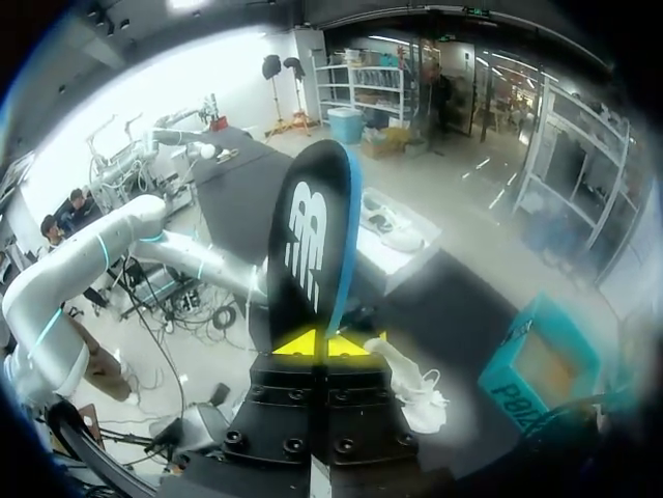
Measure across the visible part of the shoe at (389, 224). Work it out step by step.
Real size: about 10.4 cm
Endpoints: (380, 239), (396, 215)
Size in the image = sqrt((396 - 380)^2 + (239 - 215)^2) = 29 px
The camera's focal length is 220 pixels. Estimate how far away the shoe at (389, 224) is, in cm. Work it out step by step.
Depth = focal length * real size / size in the image = 220 * 10.4 / 29 = 78.9 cm
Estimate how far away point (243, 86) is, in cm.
315.6
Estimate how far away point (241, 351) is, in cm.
128.6
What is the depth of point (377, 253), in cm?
74.1
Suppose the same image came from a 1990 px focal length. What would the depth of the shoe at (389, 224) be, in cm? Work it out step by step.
Depth = focal length * real size / size in the image = 1990 * 10.4 / 29 = 713.7 cm
